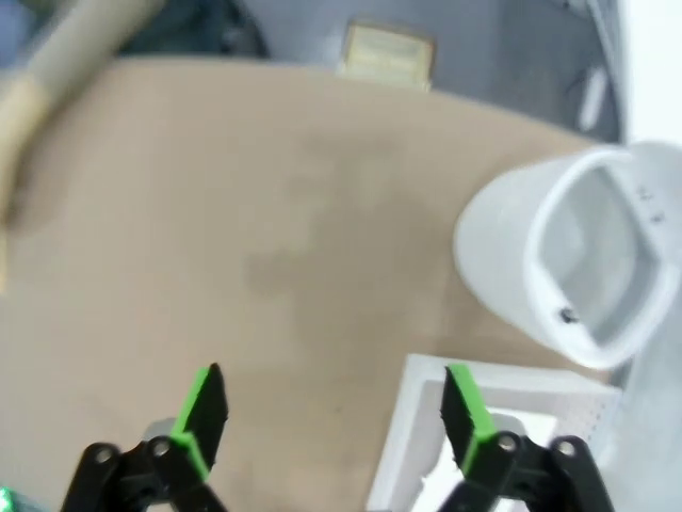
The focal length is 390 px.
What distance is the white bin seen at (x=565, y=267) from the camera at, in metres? 0.332 metres
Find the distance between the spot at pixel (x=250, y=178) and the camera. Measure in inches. 12.7 inches
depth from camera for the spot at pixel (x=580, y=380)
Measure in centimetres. 30.7 centimetres
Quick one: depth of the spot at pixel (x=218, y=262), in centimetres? 33.0 centimetres
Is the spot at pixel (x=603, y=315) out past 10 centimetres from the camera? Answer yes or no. Yes
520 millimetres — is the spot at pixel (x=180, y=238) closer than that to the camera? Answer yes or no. Yes
